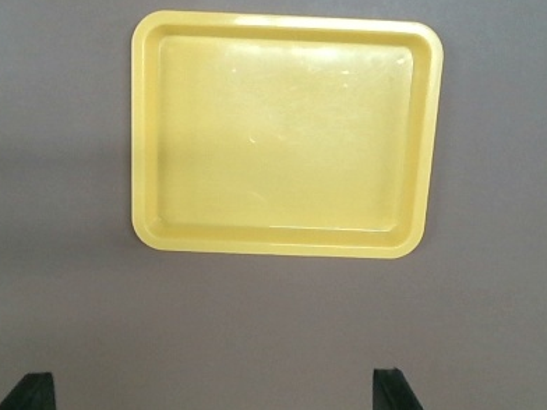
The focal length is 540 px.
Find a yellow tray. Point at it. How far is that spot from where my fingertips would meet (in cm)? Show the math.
Where the fingertips would meet: pixel (214, 380), depth ≈ 16.4 cm
Yellow tray: pixel (282, 128), depth ≈ 61.9 cm
Ahead = object depth - fingertip depth = 61.9 - 16.4 = 45.5 cm
Right of the fingertips ≈ 4.8 cm
Down from the fingertips ≈ -12.2 cm
Distance = sqrt(ahead^2 + right^2 + down^2) = sqrt(45.5^2 + 4.8^2 + (-12.2)^2) = 47.4 cm
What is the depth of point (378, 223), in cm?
64.3
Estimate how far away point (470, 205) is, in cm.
63.6
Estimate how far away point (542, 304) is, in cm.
66.3
